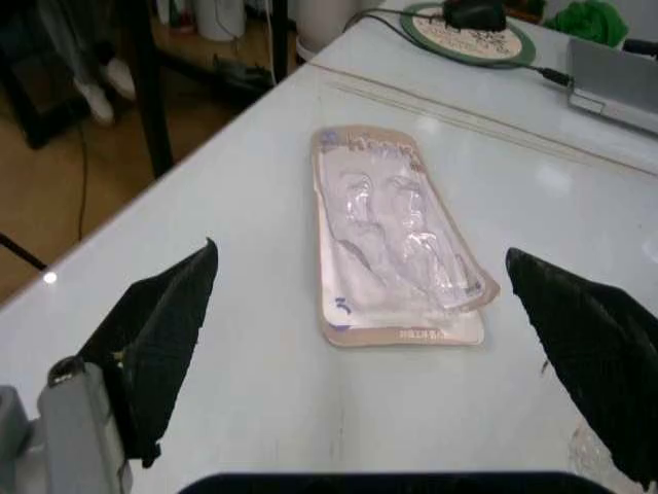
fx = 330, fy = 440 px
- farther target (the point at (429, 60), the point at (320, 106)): the point at (429, 60)
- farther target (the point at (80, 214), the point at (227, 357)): the point at (80, 214)
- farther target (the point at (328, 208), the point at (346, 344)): the point at (328, 208)
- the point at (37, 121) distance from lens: 1.50 meters
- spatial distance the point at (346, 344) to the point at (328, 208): 0.10 meters
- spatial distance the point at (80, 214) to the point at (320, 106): 1.38 meters
